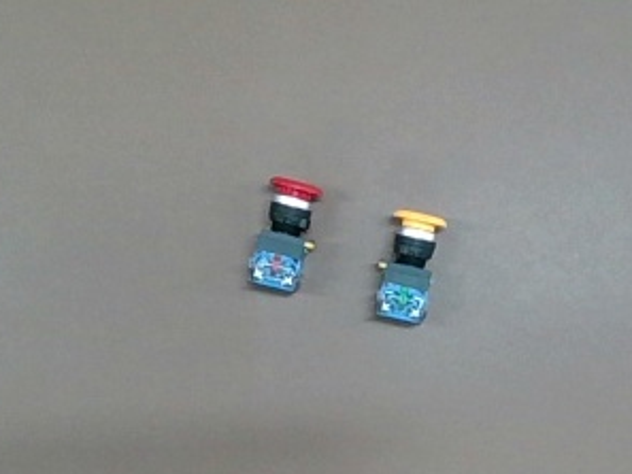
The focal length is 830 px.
The spot at 92,443 lies at roughly twenty-four inches from the camera.
Judging by eye, the spot at 364,392 is twenty-three inches from the camera.
Looking through the camera, the spot at 371,258 is about twenty-four inches away.
